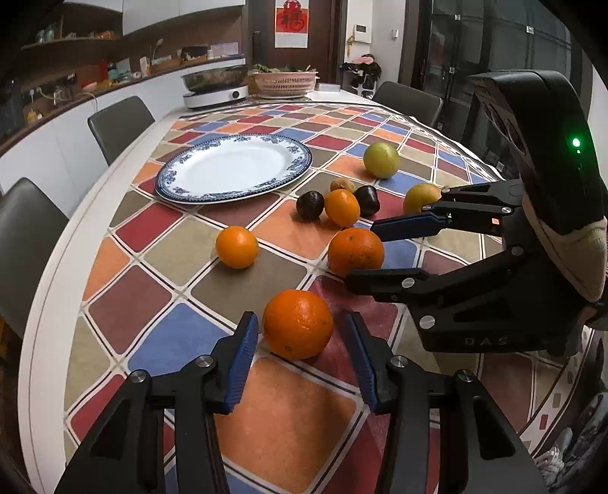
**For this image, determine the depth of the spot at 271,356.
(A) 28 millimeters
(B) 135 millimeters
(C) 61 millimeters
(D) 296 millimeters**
B

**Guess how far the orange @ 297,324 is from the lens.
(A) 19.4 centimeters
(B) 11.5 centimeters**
B

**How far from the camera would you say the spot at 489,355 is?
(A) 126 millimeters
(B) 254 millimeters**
A

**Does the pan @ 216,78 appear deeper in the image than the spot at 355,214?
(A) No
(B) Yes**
B

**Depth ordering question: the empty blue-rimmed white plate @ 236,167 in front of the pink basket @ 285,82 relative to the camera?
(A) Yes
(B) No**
A

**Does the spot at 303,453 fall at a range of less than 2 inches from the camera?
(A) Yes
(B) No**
B

